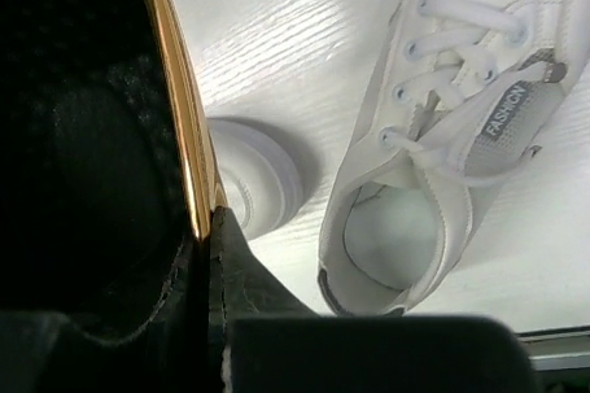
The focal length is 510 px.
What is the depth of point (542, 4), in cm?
20.8
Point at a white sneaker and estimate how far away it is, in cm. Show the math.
Location: (499, 7)
Opposite edges: (383, 48), (557, 105)
Size in pixels = sqrt((557 - 383)^2 + (105 - 48)^2) = 183 px
Actual size ≈ 8.0 cm
Distance from the camera = focal length * actual size / size in pixels = 510 * 8.0 / 183 = 22.3 cm
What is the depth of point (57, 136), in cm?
16.3
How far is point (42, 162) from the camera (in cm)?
16.3
